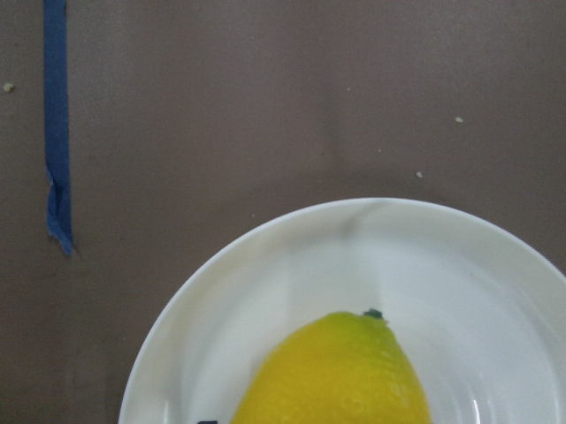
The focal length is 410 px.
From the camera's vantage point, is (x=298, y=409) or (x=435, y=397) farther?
(x=435, y=397)

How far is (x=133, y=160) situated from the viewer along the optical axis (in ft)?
0.55

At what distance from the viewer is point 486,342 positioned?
0.16 meters

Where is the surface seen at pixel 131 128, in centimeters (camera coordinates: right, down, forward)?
(-6.2, -3.5, 16.8)

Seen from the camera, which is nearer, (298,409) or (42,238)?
(298,409)

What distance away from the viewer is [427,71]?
16.9 cm

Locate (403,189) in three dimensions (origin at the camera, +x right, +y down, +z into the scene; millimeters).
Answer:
(49, -10, 168)

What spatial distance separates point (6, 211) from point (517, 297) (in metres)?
0.21

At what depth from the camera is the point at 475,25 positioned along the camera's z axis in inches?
6.68

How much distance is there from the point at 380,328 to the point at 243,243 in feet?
0.20

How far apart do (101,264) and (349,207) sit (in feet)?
0.34

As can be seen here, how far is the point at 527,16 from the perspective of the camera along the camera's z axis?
17.0 cm

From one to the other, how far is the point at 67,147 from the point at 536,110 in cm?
19.4

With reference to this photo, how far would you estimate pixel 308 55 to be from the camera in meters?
0.17

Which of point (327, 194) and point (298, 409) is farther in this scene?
point (327, 194)

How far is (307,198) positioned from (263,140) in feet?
0.10

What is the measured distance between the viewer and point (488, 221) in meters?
0.17

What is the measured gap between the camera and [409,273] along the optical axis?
6.40 inches

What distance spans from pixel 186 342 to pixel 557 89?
0.18m

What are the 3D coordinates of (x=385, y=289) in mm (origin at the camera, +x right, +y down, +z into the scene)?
(41, 30, 163)

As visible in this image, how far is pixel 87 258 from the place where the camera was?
0.548 ft
